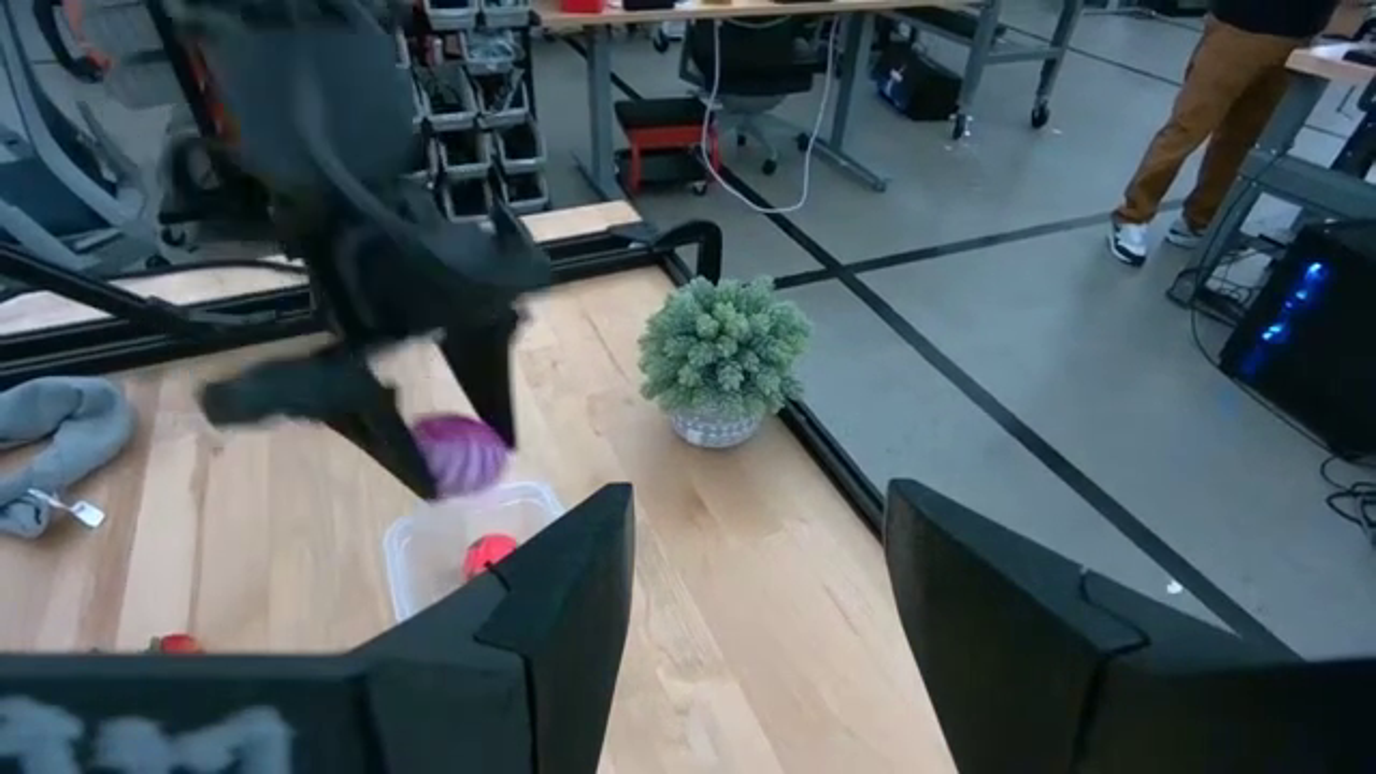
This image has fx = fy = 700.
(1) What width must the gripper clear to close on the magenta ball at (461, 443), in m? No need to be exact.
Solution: 0.04 m.
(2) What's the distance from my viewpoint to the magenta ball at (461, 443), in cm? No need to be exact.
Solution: 37 cm.
